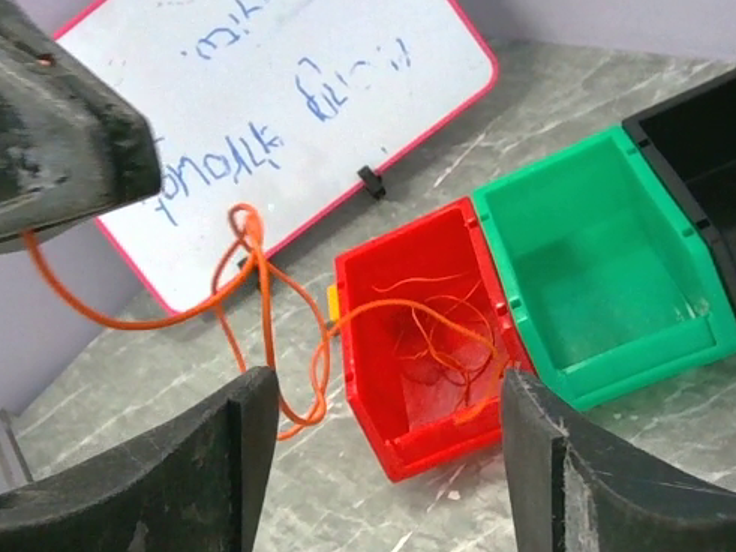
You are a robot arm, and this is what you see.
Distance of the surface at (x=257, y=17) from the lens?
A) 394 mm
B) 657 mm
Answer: B
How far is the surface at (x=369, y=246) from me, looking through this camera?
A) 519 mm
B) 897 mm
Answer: A
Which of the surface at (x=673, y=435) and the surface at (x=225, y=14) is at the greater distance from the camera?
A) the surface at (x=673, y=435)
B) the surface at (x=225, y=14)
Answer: B
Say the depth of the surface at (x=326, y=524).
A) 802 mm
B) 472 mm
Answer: B
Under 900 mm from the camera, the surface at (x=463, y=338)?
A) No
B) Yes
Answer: B
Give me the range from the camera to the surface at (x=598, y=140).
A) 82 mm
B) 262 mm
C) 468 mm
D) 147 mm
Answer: C
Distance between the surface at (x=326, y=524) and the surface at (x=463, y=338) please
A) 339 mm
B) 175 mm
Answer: B
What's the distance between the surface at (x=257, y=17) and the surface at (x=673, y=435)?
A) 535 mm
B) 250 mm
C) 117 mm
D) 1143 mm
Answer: A
